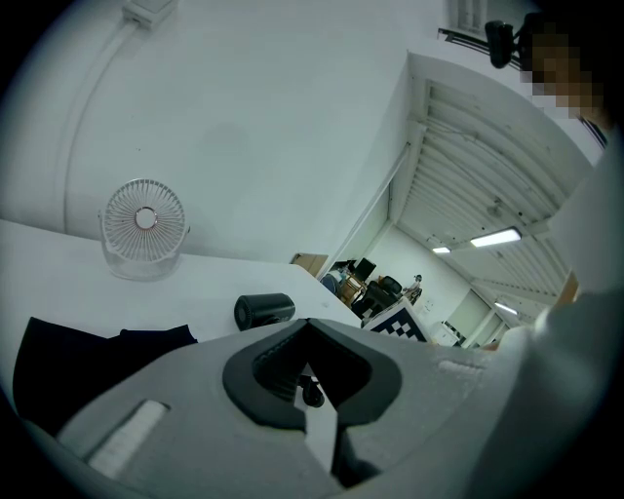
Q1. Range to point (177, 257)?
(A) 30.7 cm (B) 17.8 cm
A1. A

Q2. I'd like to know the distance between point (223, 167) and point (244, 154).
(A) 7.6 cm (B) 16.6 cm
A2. A

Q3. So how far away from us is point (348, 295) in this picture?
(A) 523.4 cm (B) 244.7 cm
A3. B

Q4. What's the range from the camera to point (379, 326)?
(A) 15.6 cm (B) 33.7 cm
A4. A

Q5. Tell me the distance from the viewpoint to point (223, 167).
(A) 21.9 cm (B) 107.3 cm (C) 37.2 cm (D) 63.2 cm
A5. C

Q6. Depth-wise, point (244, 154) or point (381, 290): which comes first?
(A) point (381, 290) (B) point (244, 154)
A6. B

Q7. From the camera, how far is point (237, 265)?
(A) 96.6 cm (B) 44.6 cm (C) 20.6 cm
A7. B

